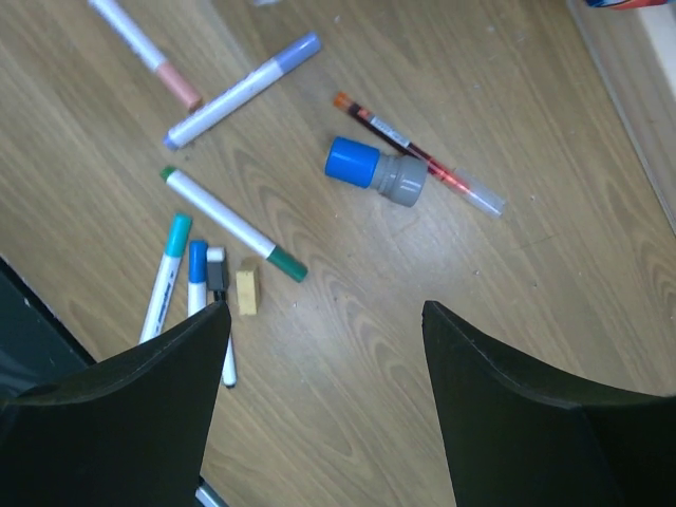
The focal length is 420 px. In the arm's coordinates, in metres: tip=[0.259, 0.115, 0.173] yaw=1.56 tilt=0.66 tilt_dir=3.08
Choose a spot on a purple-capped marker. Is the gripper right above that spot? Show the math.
Purple-capped marker: at (308, 44)
Where the gripper would land: (322, 236)
Gap right in the picture ≈ -0.006 m
Gap up in the picture ≈ 0.127 m
Picture right, in the arm's axes = (cos(yaw), sin(yaw)) = (cos(1.56), sin(1.56)) = (0.011, 1.000)
Picture up, in the arm's axes = (-sin(yaw), cos(yaw)) = (-1.000, 0.011)
Move = gap right × picture right + gap up × picture up = -0.006 × (0.011, 1.000) + 0.127 × (-1.000, 0.011) = (-0.127, -0.005) m
Goal = tip + move = (0.259, 0.115) + (-0.127, -0.005) = (0.132, 0.110) m
Distance to move = √((-0.127)² + (-0.005)²) = 0.127 m
Lined up (within 0.02 m)? 0.127 ≥ 0.02, so no
